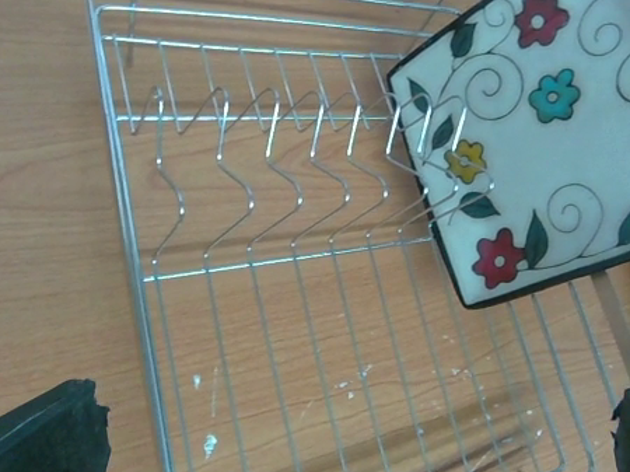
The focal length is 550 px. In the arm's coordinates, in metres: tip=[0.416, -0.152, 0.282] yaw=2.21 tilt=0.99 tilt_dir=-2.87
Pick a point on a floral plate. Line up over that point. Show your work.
Floral plate: at (580, 135)
Where the gripper would land: (139, 467)
Gap right in the image ≈ 0.229 m
Gap up in the image ≈ 0.204 m
Image right, in the arm's axes = (cos(yaw), sin(yaw)) = (cos(2.21), sin(2.21)) = (-0.597, 0.803)
Image up, in the arm's axes = (-sin(yaw), cos(yaw)) = (-0.803, -0.597)
Move = gap right × image right + gap up × image up = 0.229 × (-0.597, 0.803) + 0.204 × (-0.803, -0.597) = (-0.301, 0.062) m
Goal = tip + move = (0.416, -0.152) + (-0.301, 0.062) = (0.115, -0.090) m
Distance to move = √((-0.301)² + 0.062²) = 0.307 m
Already lined up (within 0.02 m)? 0.307 ≥ 0.02, so no
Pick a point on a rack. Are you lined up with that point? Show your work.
Rack: at (340, 411)
Where the gripper would land: (139, 467)
Gap right in the image ≈ 0.125 m
Gap up in the image ≈ 0.038 m
Image right, in the arm's axes = (cos(yaw), sin(yaw)) = (cos(2.21), sin(2.21)) = (-0.597, 0.803)
Image up, in the arm's axes = (-sin(yaw), cos(yaw)) = (-0.803, -0.597)
Move = gap right × image right + gap up × image up = 0.125 × (-0.597, 0.803) + 0.038 × (-0.803, -0.597) = (-0.105, 0.078) m
Goal = tip + move = (0.416, -0.152) + (-0.105, 0.078) = (0.311, -0.074) m
Distance to move = √((-0.105)² + 0.078²) = 0.131 m
Lined up (within 0.02 m)? 0.131 ≥ 0.02, so no
